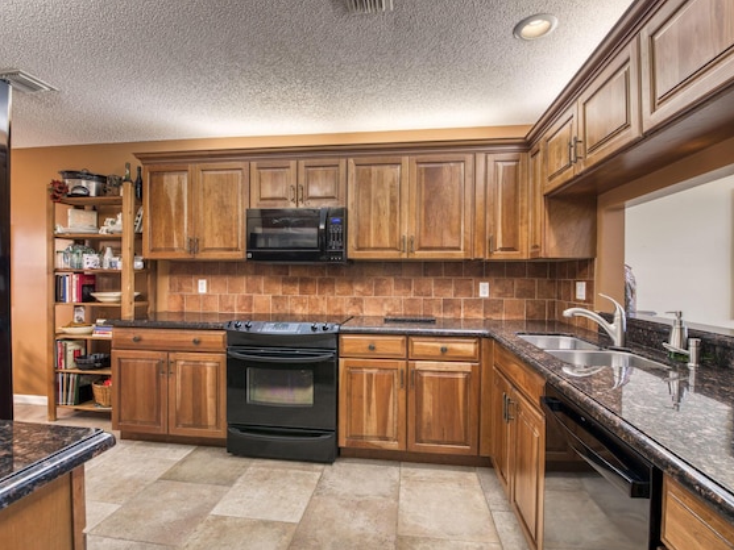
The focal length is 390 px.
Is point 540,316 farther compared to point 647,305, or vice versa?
point 540,316

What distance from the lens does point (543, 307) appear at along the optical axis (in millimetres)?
3057

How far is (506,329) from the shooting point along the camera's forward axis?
2517 mm

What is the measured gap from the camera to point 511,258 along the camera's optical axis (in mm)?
2792

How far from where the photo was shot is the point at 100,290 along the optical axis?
3422 millimetres

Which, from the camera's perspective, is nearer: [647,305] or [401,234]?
[647,305]

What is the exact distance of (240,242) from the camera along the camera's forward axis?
9.77 ft

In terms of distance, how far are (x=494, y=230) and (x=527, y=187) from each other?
1.18 feet

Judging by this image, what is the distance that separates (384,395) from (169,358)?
4.95ft

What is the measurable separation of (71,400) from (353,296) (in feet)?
8.22

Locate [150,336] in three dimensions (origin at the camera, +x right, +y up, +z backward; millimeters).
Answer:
(-1528, -433, -2712)

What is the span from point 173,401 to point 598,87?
10.1 ft

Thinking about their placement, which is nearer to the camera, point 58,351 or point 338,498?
point 338,498

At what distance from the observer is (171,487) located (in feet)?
7.23

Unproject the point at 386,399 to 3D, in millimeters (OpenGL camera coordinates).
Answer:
(124, -802, -2520)

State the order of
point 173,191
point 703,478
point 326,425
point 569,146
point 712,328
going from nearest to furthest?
point 703,478 → point 712,328 → point 569,146 → point 326,425 → point 173,191

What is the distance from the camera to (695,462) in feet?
2.46

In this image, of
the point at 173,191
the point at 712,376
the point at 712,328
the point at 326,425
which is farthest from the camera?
the point at 173,191

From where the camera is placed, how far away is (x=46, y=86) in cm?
240

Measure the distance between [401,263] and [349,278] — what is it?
1.42 ft

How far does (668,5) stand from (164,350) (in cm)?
310

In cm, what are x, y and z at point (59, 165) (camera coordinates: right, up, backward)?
(-285, 102, -354)

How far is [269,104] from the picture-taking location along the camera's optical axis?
2.70 m
